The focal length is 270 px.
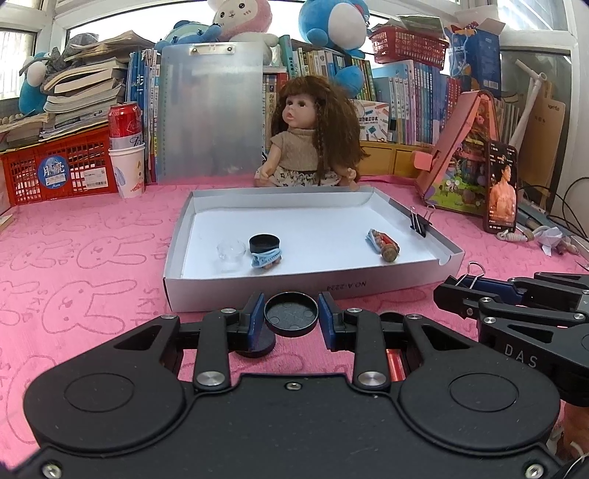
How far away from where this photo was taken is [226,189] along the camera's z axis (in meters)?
0.408

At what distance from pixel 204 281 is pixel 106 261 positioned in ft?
0.551

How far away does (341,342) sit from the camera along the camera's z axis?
3.99 inches

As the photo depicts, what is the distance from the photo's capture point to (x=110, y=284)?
0.235 metres

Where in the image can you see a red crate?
(59, 168)

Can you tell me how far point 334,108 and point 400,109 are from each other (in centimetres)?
26.8

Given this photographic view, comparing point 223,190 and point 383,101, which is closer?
point 223,190

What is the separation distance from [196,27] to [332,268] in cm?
62.4

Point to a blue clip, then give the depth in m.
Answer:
[266, 257], 0.278 m

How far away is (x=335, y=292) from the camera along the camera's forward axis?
9.29 inches

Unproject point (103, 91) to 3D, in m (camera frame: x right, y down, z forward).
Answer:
(-0.388, -0.289, 0.406)

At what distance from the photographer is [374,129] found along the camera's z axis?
60.8cm

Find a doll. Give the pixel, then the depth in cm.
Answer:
(313, 147), 50.2 cm

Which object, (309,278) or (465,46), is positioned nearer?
(309,278)

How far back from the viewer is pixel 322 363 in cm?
18.0

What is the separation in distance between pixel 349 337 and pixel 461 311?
10.7 centimetres

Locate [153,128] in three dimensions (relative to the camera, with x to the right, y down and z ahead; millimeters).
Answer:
(-295, -219, 496)

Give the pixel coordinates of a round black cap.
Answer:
(291, 312)

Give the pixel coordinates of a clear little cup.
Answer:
(231,251)

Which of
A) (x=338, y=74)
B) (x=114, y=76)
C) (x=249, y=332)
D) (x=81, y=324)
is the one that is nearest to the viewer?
(x=249, y=332)

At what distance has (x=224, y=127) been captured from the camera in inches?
21.23

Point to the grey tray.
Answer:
(368,286)

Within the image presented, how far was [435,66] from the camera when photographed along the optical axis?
0.595 metres
